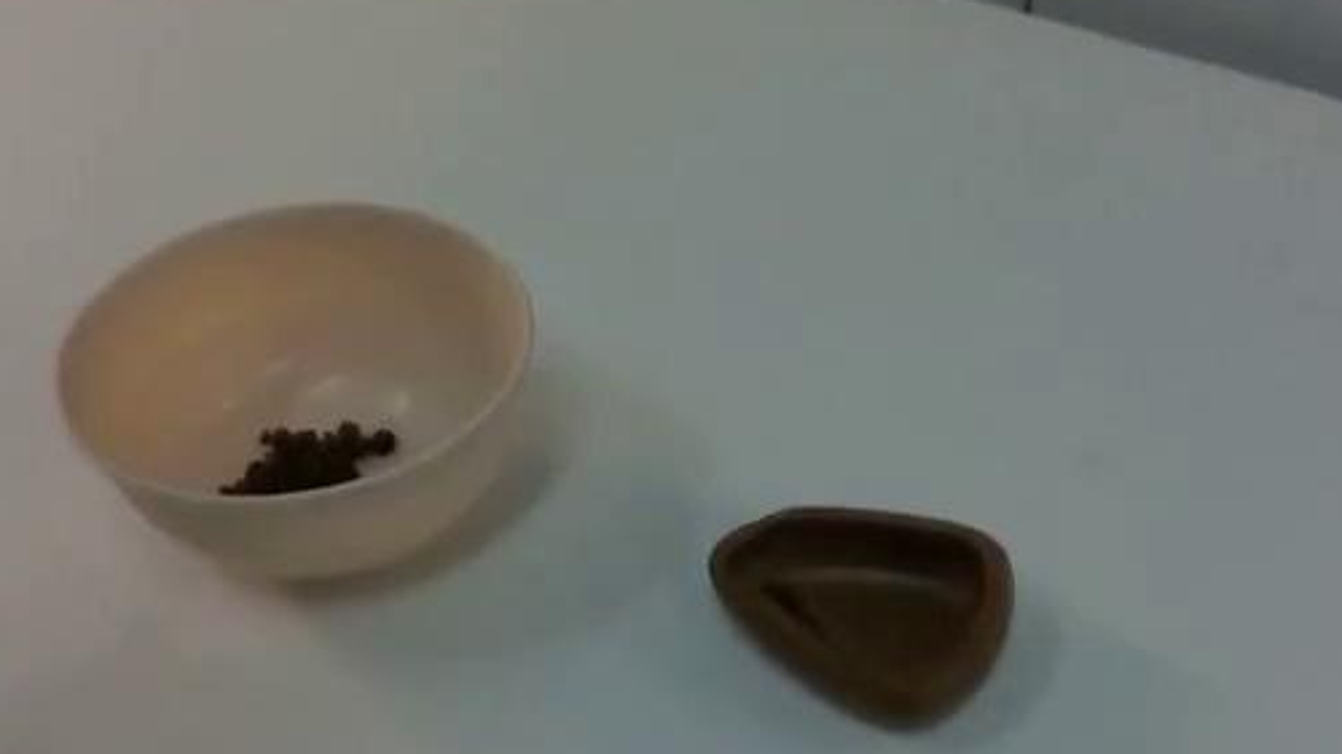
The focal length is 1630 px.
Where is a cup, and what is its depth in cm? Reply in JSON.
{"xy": [865, 607], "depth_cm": 50.7}
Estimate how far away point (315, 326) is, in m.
0.577
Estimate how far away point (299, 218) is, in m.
0.558
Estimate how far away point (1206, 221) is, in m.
0.662
